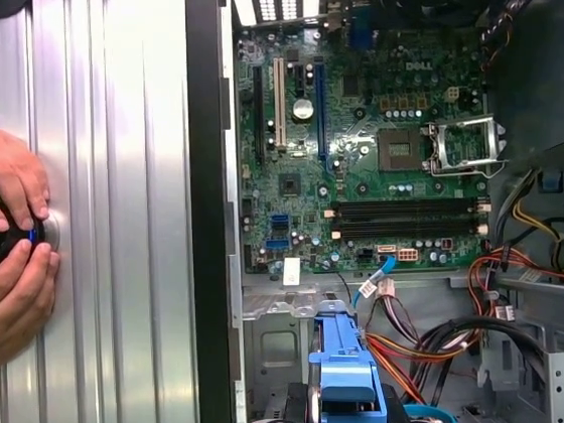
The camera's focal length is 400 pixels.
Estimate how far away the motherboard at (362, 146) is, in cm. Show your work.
Actual size: about 22.8 cm
Edge pixels: (360, 36), (366, 268)
Apparent size = sqrt((366 - 360)^2 + (268 - 36)^2) = 232 px
Distance = focal length * actual size / apparent size = 400 * 22.8 / 232 = 39.3 cm
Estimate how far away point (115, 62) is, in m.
0.407
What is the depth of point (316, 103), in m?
0.391
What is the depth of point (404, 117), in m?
0.392
